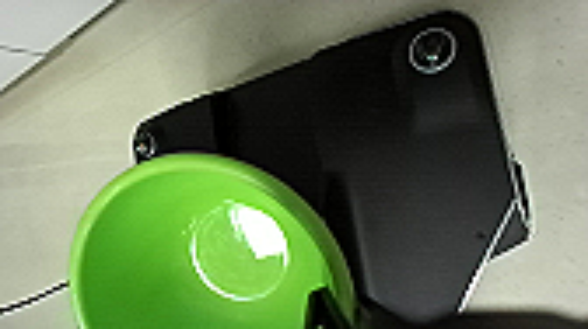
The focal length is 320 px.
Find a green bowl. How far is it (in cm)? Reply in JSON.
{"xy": [204, 250], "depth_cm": 17.7}
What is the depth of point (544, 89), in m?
0.567
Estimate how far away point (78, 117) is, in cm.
120.6
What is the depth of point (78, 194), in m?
1.272
